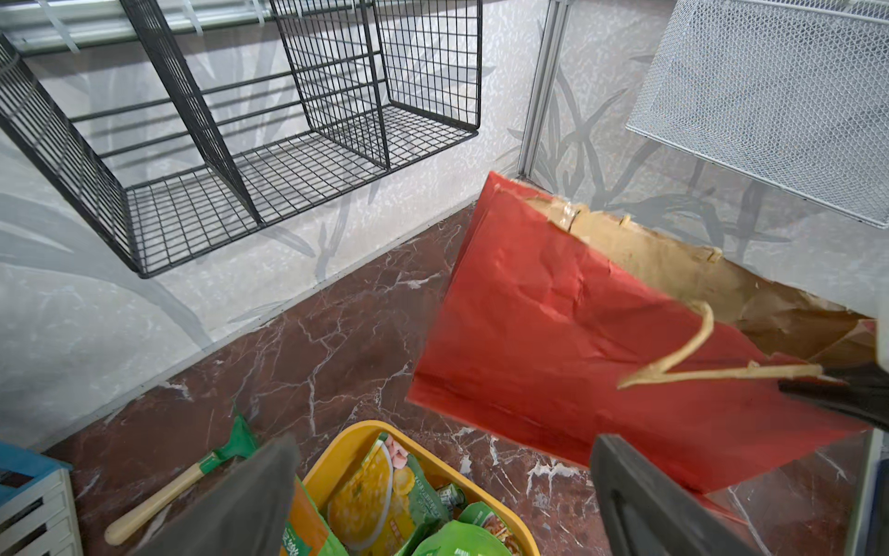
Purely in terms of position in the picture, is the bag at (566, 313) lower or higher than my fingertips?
higher
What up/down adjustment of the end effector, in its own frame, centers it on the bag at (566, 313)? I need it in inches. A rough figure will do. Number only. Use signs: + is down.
+1
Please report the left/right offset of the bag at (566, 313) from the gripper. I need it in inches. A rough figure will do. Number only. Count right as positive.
+3
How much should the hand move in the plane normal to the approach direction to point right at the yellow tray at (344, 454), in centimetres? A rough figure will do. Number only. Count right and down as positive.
[-11, +25]
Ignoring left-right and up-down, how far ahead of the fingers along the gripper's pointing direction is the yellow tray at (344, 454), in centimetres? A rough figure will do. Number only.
17
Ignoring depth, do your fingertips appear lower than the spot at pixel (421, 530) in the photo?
no
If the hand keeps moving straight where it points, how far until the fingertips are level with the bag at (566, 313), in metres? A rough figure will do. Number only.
0.12
